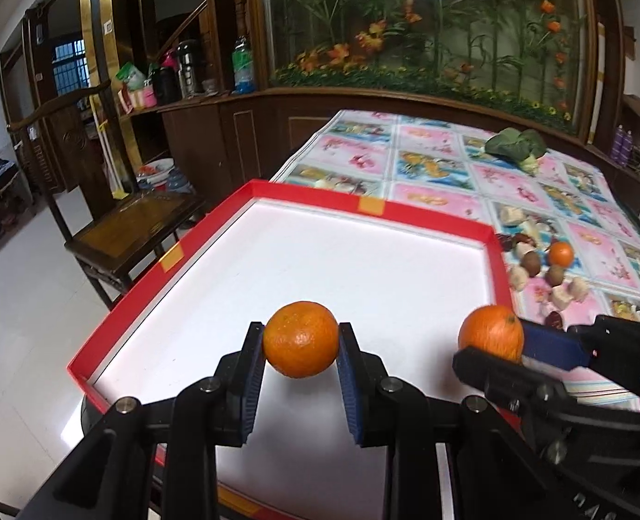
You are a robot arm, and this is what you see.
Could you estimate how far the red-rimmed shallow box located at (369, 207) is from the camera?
It's about 27.7 centimeters away.

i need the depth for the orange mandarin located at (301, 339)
The depth is 10.4 centimeters.

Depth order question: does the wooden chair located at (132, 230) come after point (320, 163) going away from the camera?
Yes

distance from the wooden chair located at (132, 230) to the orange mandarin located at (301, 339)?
It comes to 91.5 centimeters.

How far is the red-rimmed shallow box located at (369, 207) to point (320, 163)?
Roughly 17.9 centimeters in a straight line.

